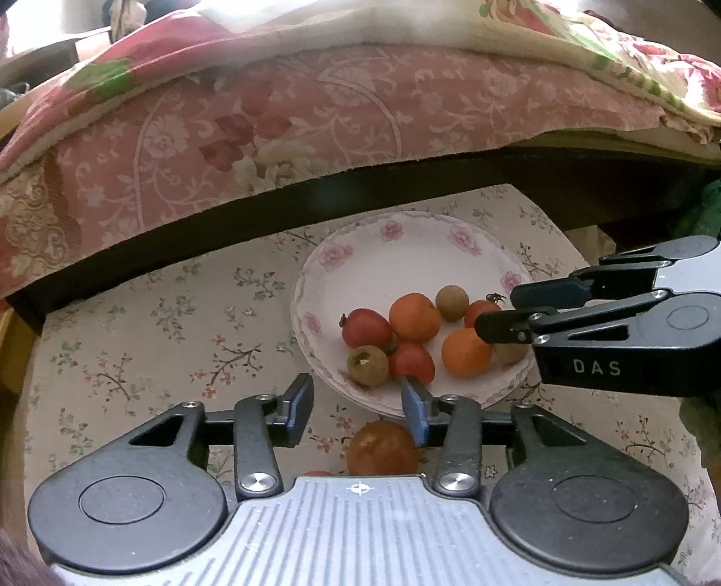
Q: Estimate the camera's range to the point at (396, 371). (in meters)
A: around 0.209 meters
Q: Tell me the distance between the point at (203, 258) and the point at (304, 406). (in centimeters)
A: around 24.2 centimeters
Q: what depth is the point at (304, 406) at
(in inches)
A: around 4.7 inches
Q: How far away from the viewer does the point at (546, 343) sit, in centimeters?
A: around 12.2 centimeters
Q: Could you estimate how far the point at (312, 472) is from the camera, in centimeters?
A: around 19.2 centimeters
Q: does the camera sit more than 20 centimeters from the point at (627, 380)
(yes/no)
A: no
